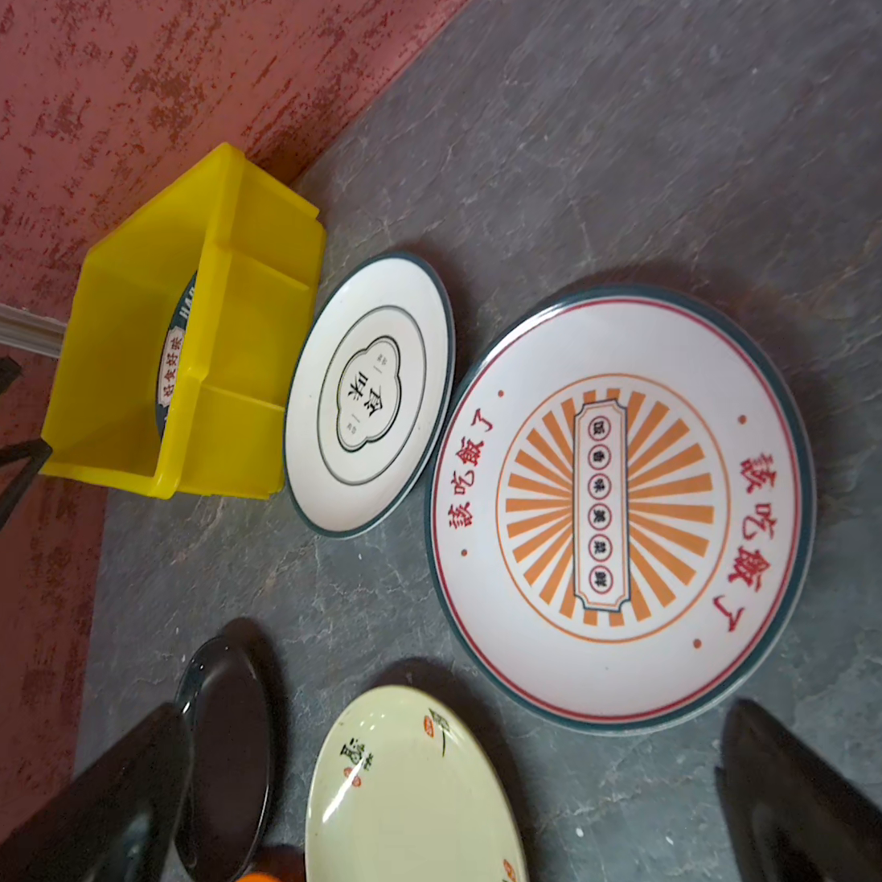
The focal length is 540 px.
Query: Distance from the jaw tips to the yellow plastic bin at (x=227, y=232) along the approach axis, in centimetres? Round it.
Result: 34 centimetres.
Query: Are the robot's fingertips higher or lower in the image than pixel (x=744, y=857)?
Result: Higher.
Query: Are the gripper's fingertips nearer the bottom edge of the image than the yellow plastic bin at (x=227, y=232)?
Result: Yes.
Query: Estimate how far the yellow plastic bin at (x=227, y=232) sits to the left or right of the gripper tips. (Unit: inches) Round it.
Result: Left: 6 inches.
